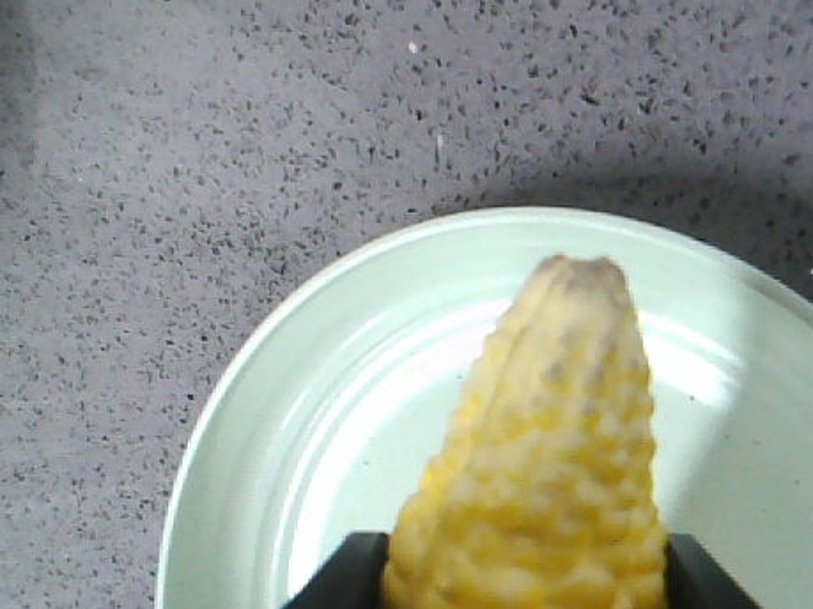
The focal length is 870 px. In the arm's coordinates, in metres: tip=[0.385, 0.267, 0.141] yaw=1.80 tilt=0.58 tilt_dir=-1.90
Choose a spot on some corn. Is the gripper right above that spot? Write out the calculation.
Corn: at (526, 585)
Going straight down, the gripper lands at: (525, 594)
Gap right in the image: about 0.010 m
Gap up in the image: about 0.007 m
Image right, in the arm's axes = (cos(yaw), sin(yaw)) = (cos(1.80), sin(1.80)) = (-0.227, 0.974)
Image up, in the arm's axes = (-sin(yaw), cos(yaw)) = (-0.974, -0.227)
Move = gap right * image right + gap up * image up = 0.010 * (-0.227, 0.974) + 0.007 * (-0.974, -0.227) = (-0.009, 0.008) m
Goal = tip + move = (0.385, 0.267) + (-0.009, 0.008) = (0.376, 0.275) m
Distance to move = sqrt((-0.009)^2 + 0.008^2) = 0.012 m
Lined up (within 0.02 m)? 0.012 < 0.02, so yes
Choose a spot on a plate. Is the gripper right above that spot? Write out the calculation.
Plate: at (801, 464)
Going straight down, the gripper lands at: (525, 594)
Gap right in the image: about 0.024 m
Gap up in the image: about 0.011 m
Image right, in the arm's axes = (cos(yaw), sin(yaw)) = (cos(1.80), sin(1.80)) = (-0.227, 0.974)
Image up, in the arm's axes = (-sin(yaw), cos(yaw)) = (-0.974, -0.227)
Move = gap right * image right + gap up * image up = 0.024 * (-0.227, 0.974) + 0.011 * (-0.974, -0.227) = (-0.016, 0.021) m
Goal = tip + move = (0.385, 0.267) + (-0.016, 0.021) = (0.369, 0.288) m
Distance to move = sqrt((-0.016)^2 + 0.021^2) = 0.026 m
Lined up (within 0.02 m)? 0.026 >= 0.02, so no
